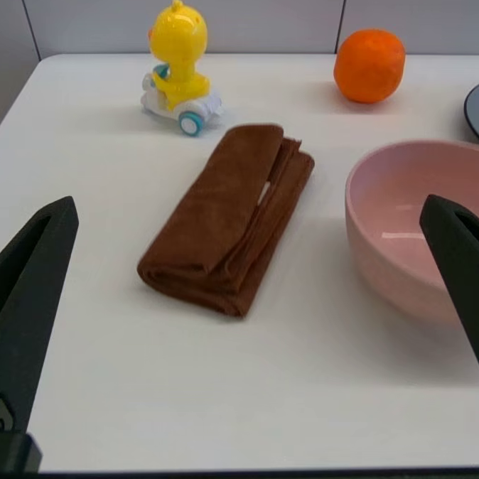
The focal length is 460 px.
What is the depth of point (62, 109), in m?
0.520
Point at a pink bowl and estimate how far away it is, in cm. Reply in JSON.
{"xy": [411, 170], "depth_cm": 35.4}
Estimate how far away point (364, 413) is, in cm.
27.9
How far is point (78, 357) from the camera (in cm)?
30.7
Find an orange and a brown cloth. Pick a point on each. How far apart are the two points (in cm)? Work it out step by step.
Orange: pixel (370, 53), depth ≈ 47.1 cm
Brown cloth: pixel (202, 264), depth ≈ 30.8 cm
Offset in the image plane ≈ 26.4 cm
Depth offset = 47.1 − 30.8 = 16.3 cm
Distance = √(offset in the image plane² + depth offset²) = √(26.4² + 16.3²) = 31.0 cm
